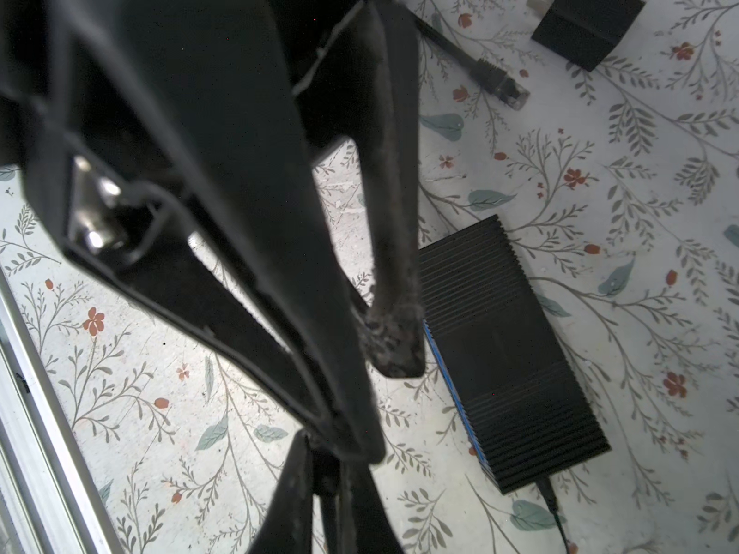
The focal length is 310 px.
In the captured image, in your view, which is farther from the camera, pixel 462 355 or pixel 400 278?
pixel 462 355

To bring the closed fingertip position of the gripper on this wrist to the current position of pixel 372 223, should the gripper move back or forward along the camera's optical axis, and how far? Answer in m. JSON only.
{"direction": "back", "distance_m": 0.021}

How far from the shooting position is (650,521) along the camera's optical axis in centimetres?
22.0

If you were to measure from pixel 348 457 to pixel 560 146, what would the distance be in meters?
0.25

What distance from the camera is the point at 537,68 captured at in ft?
0.80

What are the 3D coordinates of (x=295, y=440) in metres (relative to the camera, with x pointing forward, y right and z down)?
(0.078, -0.019, 0.039)

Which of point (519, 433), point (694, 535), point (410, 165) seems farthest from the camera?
point (694, 535)

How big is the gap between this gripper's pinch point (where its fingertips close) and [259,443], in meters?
0.15

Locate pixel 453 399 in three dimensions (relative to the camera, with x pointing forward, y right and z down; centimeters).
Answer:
(21.2, 5.2, 7.4)

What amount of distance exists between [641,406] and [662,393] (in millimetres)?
16

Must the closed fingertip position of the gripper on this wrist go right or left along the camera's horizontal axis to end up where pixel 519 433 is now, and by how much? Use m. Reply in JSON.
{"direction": "right", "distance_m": 0.099}

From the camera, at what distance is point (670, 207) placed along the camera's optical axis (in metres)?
0.24

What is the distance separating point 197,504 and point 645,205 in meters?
0.36

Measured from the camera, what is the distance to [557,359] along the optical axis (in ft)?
0.65

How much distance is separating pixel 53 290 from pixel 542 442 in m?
0.35

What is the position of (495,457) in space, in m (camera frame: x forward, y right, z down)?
(0.193, 0.071, 0.097)

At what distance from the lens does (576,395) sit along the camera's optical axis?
19.8 cm

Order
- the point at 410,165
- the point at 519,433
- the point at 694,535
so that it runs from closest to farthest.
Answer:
1. the point at 410,165
2. the point at 519,433
3. the point at 694,535

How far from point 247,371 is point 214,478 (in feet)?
0.65

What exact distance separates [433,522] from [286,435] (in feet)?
0.36

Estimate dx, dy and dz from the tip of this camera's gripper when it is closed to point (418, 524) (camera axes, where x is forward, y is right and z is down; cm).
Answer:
(11.8, 4.5, 10.3)

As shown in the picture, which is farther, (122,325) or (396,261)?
(122,325)

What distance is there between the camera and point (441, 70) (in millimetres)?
240

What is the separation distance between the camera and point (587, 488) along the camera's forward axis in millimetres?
220

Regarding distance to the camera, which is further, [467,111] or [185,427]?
[467,111]

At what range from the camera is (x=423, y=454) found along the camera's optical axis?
21.6 cm

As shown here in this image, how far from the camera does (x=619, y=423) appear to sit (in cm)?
22.4
